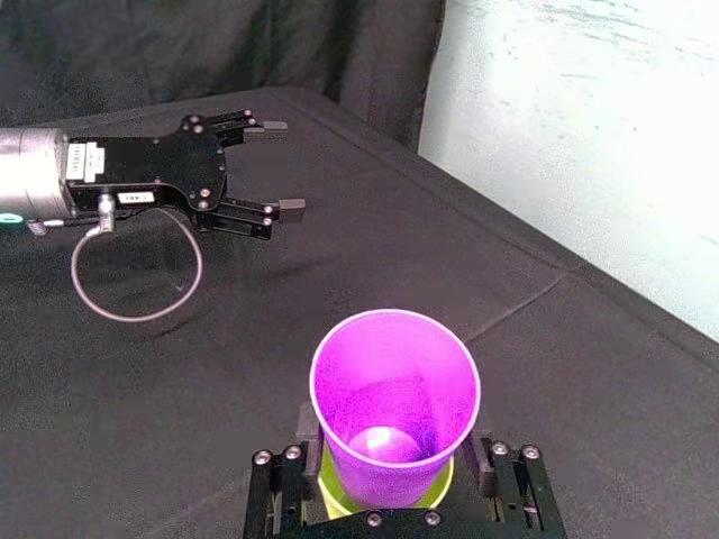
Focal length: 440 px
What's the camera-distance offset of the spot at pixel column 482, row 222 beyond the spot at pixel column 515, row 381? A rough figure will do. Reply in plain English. It's 0.16m farther away.
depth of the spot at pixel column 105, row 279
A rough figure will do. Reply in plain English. Approximately 0.39m.
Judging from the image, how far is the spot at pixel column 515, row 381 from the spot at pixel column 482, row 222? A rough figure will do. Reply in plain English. It's about 0.21m.
